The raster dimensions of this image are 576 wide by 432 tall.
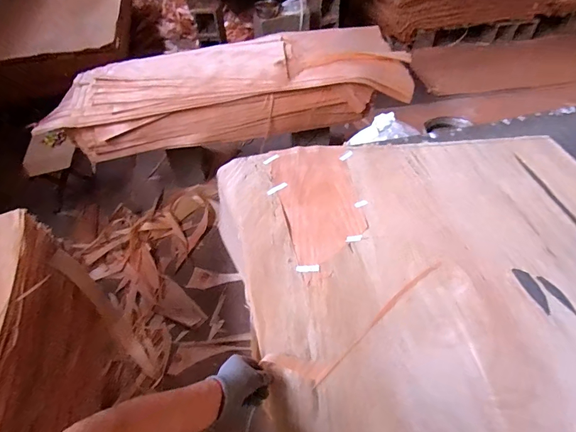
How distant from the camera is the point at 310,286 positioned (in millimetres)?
722

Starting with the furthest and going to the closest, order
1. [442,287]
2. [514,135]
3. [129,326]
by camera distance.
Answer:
1. [129,326]
2. [514,135]
3. [442,287]

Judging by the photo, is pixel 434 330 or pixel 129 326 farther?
pixel 129 326

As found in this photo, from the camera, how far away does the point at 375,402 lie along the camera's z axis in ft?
1.892

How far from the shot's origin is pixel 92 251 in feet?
5.685

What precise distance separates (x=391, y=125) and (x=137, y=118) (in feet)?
3.589

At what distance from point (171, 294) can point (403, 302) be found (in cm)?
117.7

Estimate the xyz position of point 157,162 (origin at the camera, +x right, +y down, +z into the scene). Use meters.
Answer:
(-0.837, -0.345, 2.219)

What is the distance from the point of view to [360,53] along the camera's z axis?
1788 mm

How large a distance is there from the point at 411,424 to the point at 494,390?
0.490 ft

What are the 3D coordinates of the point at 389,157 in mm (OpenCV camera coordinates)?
(280, -163, 1005)

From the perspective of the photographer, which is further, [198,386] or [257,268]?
[257,268]

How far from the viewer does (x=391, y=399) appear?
0.577 meters

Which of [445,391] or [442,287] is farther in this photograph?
[442,287]

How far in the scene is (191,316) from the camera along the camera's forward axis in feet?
4.963

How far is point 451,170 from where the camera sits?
3.136 ft

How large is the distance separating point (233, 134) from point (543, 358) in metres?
1.442

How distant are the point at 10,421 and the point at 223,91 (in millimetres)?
1380

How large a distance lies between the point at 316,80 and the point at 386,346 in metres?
1.315

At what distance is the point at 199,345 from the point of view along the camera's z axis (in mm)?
1423

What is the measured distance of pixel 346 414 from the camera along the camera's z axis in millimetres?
569

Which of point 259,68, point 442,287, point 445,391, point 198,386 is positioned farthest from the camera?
point 259,68

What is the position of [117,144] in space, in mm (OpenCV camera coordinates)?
(-789, -331, 1582)
